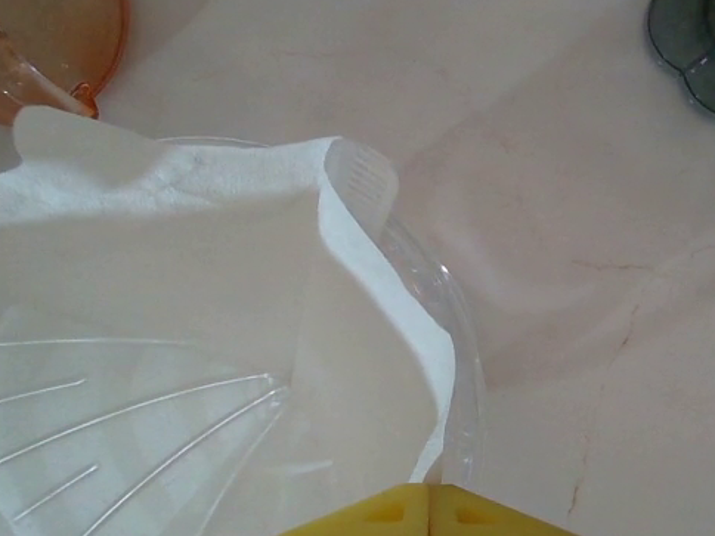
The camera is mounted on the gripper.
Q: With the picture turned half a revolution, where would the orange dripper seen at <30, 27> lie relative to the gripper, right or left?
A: Right.
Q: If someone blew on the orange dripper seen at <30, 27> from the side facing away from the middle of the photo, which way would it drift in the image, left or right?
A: Right.
